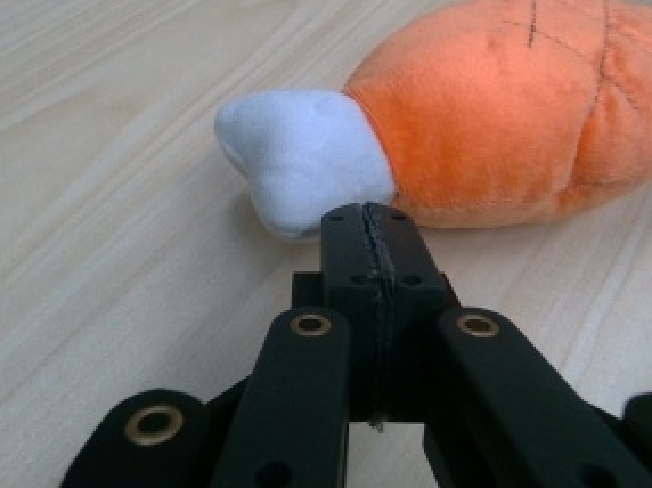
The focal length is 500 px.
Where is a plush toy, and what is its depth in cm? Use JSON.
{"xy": [539, 94], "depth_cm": 11.7}
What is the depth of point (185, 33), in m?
0.192
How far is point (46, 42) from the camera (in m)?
0.185
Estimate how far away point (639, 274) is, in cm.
15.5
